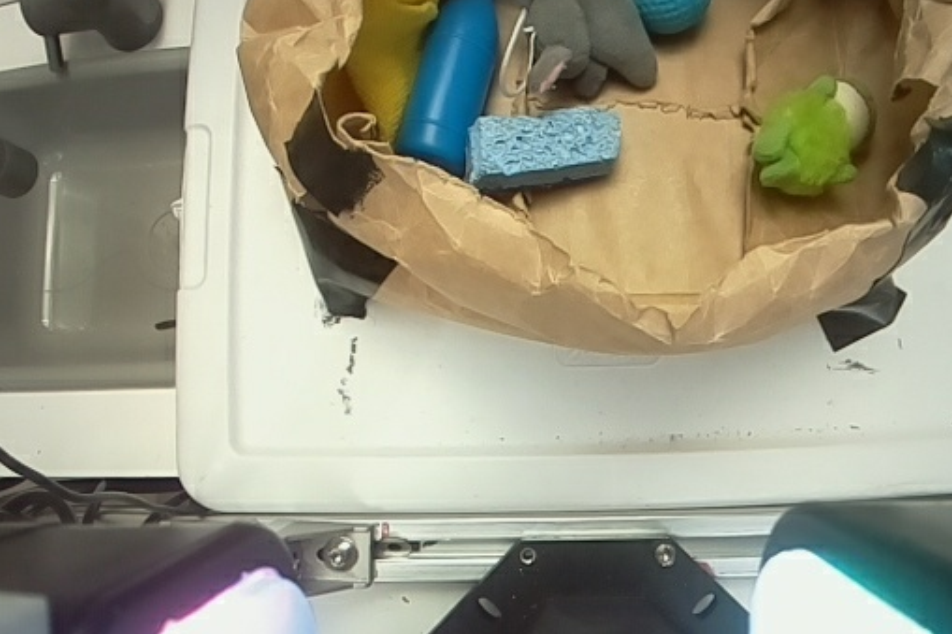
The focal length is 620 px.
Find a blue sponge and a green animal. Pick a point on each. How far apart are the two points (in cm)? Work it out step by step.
Blue sponge: at (565, 146), depth ≈ 26.4 cm
Green animal: at (810, 129), depth ≈ 25.4 cm
Difference in the image plane ≈ 10.3 cm
Depth difference = 26.4 − 25.4 = 1.0 cm
Straight-line distance = √(difference in the image plane² + depth difference²) = √(10.3² + 1.0²) = 10.3 cm
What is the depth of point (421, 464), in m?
0.287
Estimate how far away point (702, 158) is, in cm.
29.0
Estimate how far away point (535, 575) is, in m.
0.269
